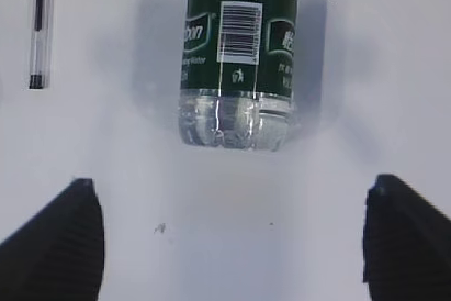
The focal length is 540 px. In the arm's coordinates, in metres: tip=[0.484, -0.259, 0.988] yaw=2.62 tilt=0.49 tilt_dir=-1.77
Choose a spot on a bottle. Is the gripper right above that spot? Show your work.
Bottle: at (236, 100)
Going straight down, the gripper lands at: (274, 138)
Error right in the image ≈ -0.017 m
Error up in the image ≈ 0.020 m
Image right, in the arm's axes = (cos(yaw), sin(yaw)) = (cos(2.62), sin(2.62)) = (-0.867, 0.498)
Image up, in the arm's axes = (-sin(yaw), cos(yaw)) = (-0.498, -0.867)
Move = error right * image right + error up * image up = -0.017 * (-0.867, 0.498) + 0.020 * (-0.498, -0.867) = (0.005, -0.026) m
New position = tip + move = (0.484, -0.259) + (0.005, -0.026) = (0.489, -0.285) m
Length of the move = sqrt(0.005^2 + (-0.026)^2) = 0.026 m
Lined up (within 0.02 m)? 0.026 >= 0.02, so no
